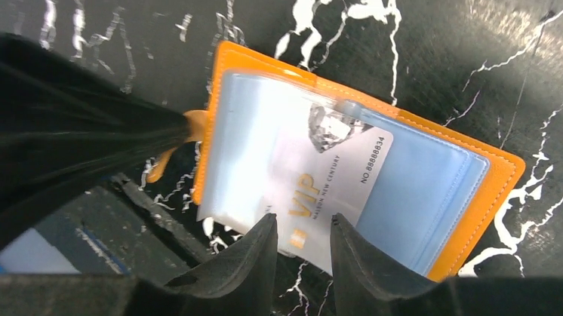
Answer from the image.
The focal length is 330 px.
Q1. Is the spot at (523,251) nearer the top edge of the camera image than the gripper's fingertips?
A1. no

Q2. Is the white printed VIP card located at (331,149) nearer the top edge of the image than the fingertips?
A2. yes

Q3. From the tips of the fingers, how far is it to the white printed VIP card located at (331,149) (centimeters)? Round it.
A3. 4

